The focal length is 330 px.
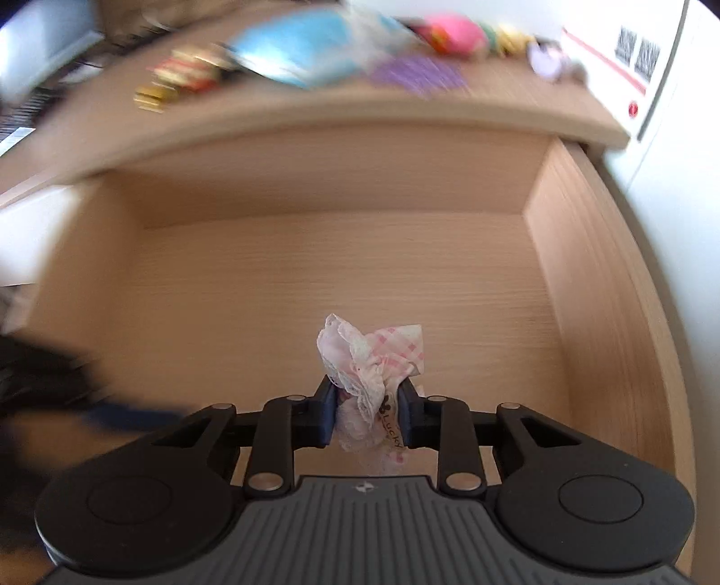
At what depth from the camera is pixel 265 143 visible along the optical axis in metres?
0.205

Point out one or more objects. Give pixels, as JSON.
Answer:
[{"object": "pink lacy cloth", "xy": [374, 356]}]

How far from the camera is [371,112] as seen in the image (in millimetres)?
174

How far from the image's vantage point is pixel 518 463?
0.064 metres

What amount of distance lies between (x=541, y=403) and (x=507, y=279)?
3.89 inches

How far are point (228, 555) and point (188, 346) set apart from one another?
209 millimetres

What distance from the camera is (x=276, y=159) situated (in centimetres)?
21.9

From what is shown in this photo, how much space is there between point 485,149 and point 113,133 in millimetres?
300

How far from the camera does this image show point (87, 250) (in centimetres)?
21.4

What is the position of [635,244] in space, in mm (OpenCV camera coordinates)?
(159, -35, 144)

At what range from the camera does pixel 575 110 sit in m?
0.173

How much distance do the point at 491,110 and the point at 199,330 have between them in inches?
9.71

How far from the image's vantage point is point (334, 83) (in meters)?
0.176

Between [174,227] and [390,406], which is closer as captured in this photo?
[390,406]

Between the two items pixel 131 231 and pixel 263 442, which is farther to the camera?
pixel 131 231

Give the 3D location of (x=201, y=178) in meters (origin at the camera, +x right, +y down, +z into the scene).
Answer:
(-0.126, -0.099, 0.229)

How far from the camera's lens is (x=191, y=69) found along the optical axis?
0.180 meters

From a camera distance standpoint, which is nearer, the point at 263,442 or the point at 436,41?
the point at 263,442
